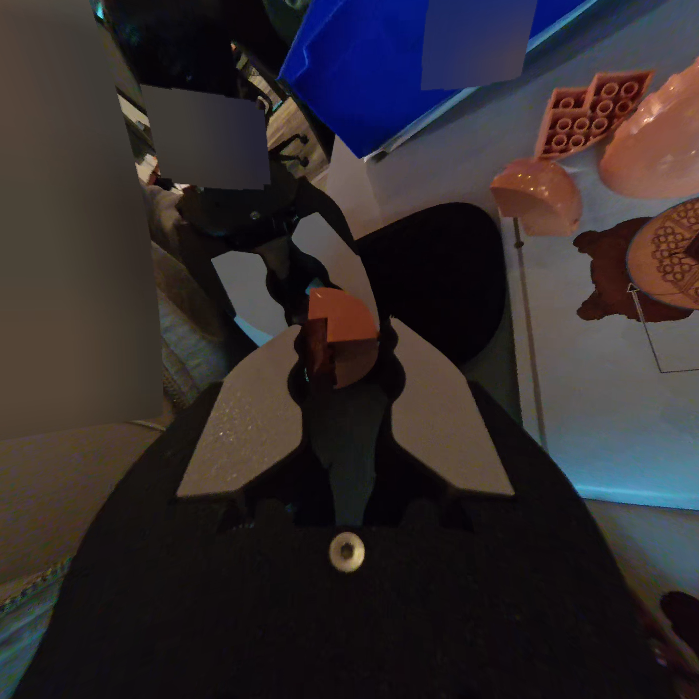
I'm trying to tell which is farther from the camera, pixel (645, 31) or pixel (654, 568). pixel (645, 31)
For this image, is the camera closer to pixel (585, 378) or not, when compared with pixel (582, 89)? Reply YES or NO. YES
Quick one: depth of pixel (643, 285) (mm)? Leave out the unit. 128
How far does the camera sit from pixel (257, 227) (mm)? Leave out the unit. 178
Pixel (625, 94) — depth (mm)? Leave out the unit. 150
